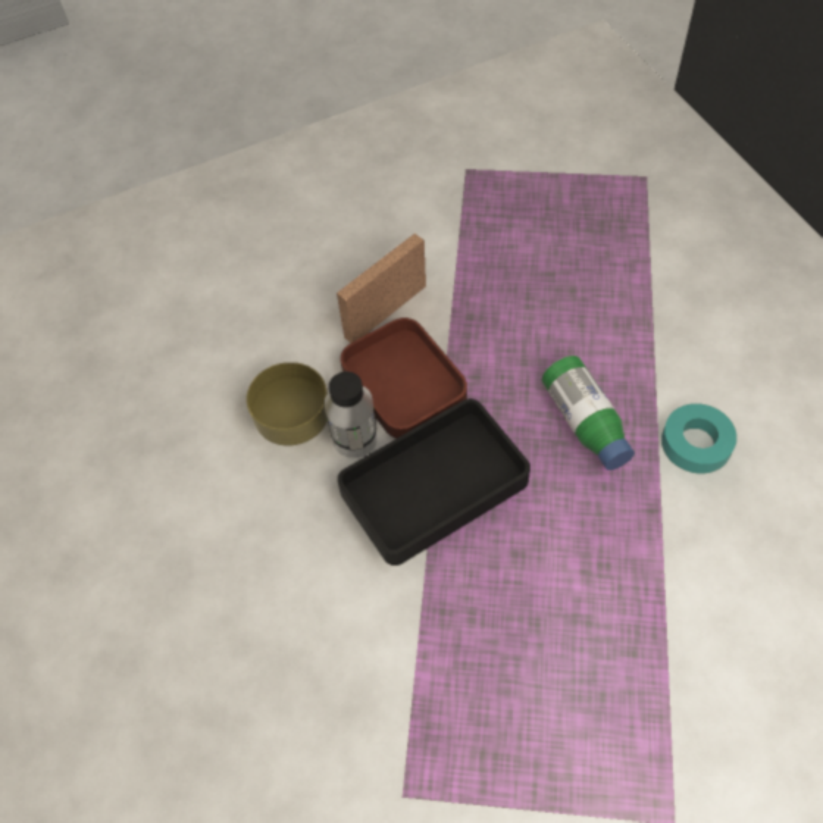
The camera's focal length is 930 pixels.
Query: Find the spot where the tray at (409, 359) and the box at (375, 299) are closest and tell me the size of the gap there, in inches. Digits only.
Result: 0.4
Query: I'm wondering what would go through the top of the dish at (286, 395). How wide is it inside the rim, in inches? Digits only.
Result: 2.9
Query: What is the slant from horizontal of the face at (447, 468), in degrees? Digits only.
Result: 0
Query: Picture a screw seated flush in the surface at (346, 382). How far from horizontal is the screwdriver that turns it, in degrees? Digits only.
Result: 90
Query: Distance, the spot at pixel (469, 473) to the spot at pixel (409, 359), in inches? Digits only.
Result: 5.7
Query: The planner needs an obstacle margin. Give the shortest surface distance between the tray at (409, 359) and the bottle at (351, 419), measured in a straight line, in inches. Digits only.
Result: 0.2
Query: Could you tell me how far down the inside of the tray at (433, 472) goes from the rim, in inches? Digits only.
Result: 0.9
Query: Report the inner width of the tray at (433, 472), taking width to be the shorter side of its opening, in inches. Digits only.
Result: 3.5
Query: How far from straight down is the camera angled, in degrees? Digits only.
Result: 32
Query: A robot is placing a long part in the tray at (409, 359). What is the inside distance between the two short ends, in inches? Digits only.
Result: 4.3
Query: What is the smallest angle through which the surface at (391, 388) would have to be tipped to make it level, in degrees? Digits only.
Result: 0
